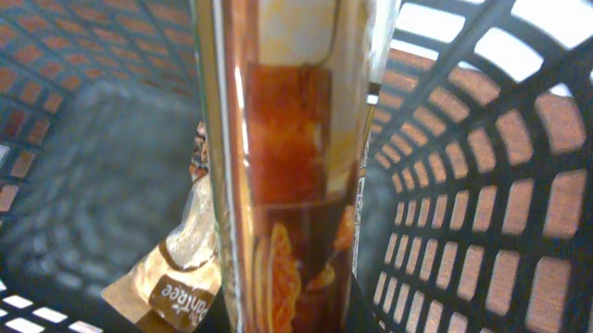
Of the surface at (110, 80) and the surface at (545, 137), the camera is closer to the surface at (545, 137).
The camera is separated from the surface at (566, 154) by 14 centimetres.
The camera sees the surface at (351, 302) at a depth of 7 centimetres.
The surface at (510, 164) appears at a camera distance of 17 centimetres.
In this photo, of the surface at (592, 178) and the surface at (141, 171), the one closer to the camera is the surface at (592, 178).
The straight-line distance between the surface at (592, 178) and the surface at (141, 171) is 34 centimetres.
